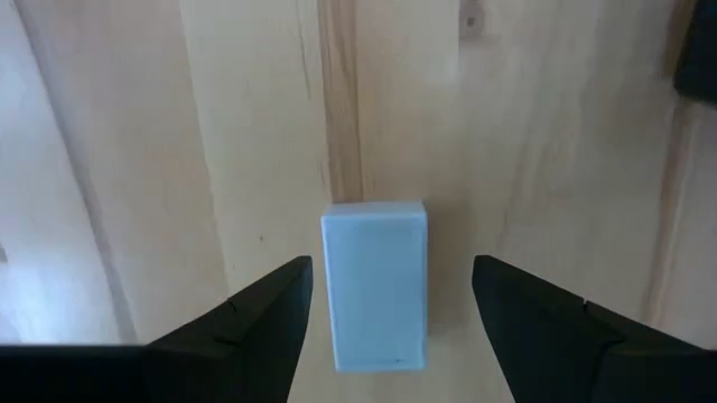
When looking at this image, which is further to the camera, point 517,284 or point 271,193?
point 271,193

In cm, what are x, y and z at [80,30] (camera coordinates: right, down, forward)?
(-9.1, -5.6, 11.6)

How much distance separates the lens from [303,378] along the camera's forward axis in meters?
0.157

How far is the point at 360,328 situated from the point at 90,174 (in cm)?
11.3

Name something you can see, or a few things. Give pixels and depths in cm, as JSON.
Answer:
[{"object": "pale blue block", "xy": [375, 284], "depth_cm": 12.5}, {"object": "wooden table", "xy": [538, 147], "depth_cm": 12.3}]

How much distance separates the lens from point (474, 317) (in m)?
0.144

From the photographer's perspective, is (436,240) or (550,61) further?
(436,240)

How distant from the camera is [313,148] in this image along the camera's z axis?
12.6cm

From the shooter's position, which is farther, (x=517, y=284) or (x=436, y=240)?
(x=436, y=240)

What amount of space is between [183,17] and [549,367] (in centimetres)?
13.8

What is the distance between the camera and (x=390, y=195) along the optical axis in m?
0.130

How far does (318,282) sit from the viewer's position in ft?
0.466

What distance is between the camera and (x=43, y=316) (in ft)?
0.496

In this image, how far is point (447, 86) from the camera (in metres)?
0.118

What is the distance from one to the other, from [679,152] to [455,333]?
0.334 ft

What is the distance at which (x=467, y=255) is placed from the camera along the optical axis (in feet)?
0.446

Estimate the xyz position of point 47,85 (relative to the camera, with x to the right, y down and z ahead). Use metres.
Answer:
(-0.107, -0.041, 0.122)

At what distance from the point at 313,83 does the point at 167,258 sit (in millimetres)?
88
